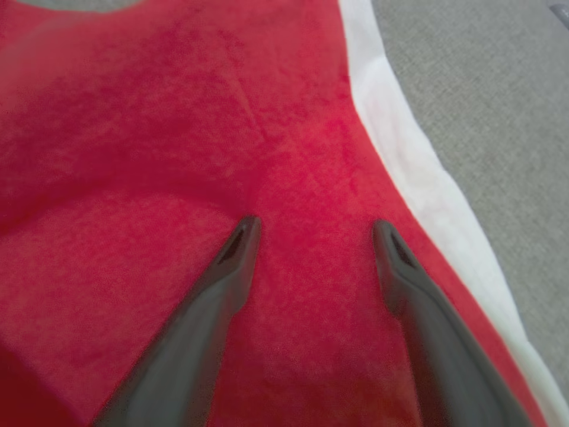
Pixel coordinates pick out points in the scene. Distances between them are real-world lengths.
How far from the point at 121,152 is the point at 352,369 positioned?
3.84 inches

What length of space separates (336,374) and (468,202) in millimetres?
77

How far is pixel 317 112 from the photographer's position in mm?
105

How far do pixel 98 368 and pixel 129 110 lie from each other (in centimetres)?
7.4

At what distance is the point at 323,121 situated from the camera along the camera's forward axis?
0.345 feet

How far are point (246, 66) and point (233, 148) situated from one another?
1.20 inches

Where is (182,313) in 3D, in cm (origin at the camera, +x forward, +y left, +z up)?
(7.0, 2.4, -2.3)

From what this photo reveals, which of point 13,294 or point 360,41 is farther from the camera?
point 360,41

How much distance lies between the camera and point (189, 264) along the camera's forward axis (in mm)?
92

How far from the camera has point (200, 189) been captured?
0.319ft

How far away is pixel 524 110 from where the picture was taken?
4.65 inches

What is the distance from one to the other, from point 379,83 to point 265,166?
0.053 meters

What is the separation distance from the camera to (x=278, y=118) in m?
0.103

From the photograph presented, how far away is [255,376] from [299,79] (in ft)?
0.327

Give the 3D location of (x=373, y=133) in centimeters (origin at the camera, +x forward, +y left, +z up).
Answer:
(10.5, -3.3, 3.0)

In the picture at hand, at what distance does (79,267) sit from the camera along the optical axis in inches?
3.45

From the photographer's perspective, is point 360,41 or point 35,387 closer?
point 35,387

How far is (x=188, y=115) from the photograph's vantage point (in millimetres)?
97

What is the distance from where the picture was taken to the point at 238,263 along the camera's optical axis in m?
0.084

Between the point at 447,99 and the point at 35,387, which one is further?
the point at 447,99

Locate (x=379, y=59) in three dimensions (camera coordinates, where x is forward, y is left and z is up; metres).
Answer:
(0.107, -0.036, 0.060)
